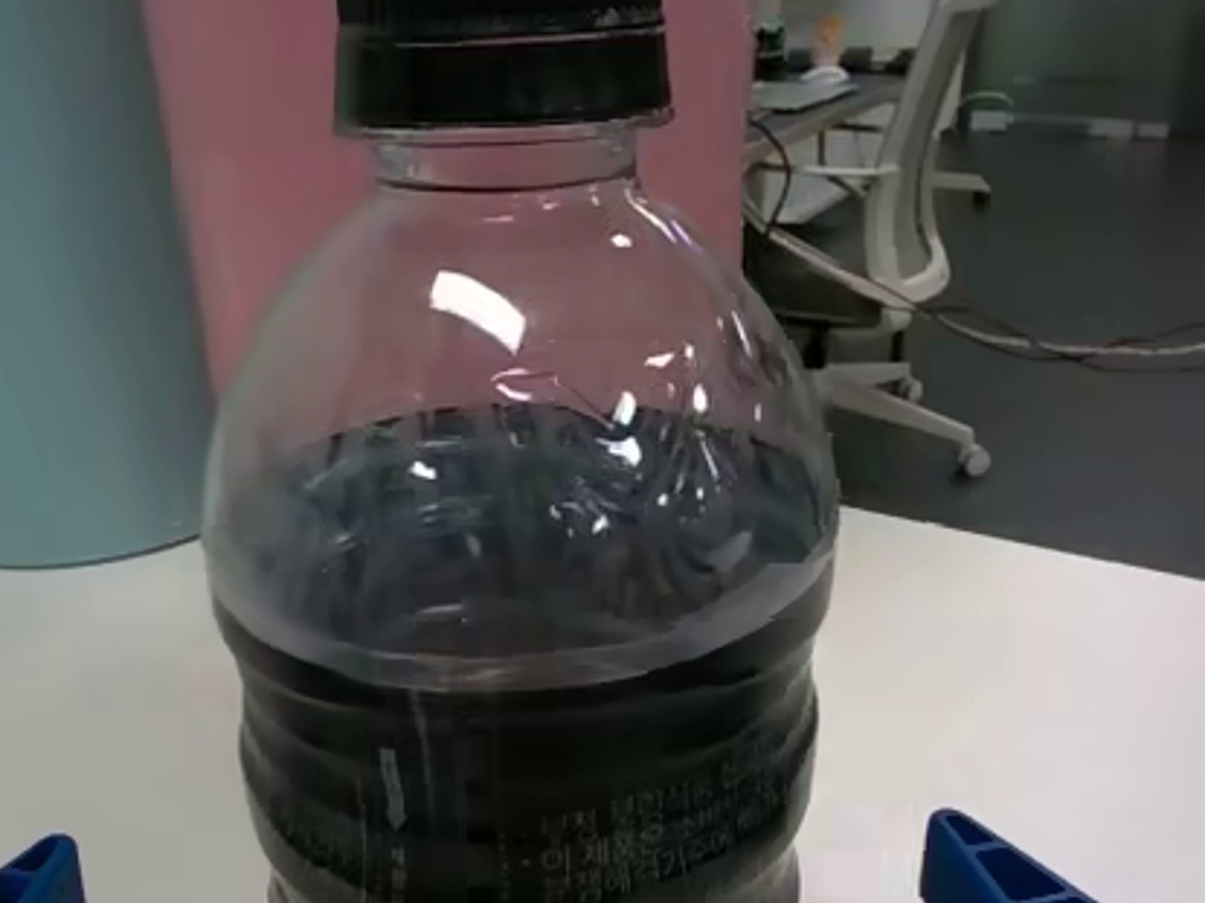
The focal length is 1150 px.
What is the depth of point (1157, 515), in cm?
211.9
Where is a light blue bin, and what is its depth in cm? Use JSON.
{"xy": [1, 265], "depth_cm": 32.8}
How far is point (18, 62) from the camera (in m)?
0.31
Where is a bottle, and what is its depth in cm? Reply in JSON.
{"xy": [521, 567], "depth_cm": 9.6}
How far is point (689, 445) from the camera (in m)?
0.10
